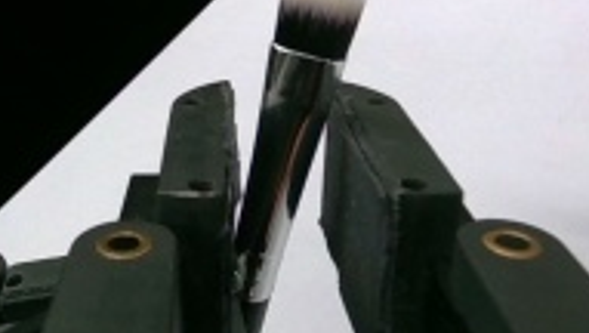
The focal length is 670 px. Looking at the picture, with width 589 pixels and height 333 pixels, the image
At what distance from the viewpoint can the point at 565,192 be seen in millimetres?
282

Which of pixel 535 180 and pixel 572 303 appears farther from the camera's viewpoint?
pixel 535 180

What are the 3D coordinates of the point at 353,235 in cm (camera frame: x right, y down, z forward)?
(0.7, 0.9, 9.1)

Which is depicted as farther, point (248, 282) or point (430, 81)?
point (430, 81)

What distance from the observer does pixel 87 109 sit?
1.379 metres

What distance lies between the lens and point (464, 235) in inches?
2.98

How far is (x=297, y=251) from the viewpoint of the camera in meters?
0.324

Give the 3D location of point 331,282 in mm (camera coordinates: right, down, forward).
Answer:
(15, 50, 302)

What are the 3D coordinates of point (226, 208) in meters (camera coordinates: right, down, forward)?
(-0.008, 0.005, 0.078)

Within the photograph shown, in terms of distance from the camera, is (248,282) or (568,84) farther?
(568,84)

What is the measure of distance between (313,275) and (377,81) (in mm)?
135

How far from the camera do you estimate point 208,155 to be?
85 mm

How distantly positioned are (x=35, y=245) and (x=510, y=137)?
0.299 metres

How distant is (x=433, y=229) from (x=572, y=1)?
1.081ft

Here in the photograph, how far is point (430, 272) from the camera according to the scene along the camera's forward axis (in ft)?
0.269

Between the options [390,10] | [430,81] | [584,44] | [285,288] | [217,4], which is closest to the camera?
[285,288]

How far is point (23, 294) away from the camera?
0.116m

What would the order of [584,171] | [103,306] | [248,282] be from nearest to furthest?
[103,306]
[248,282]
[584,171]

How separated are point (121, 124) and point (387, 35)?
21.1 cm

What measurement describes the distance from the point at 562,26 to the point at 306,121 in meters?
0.316

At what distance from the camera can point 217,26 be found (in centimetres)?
55.4

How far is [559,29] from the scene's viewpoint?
13.96 inches
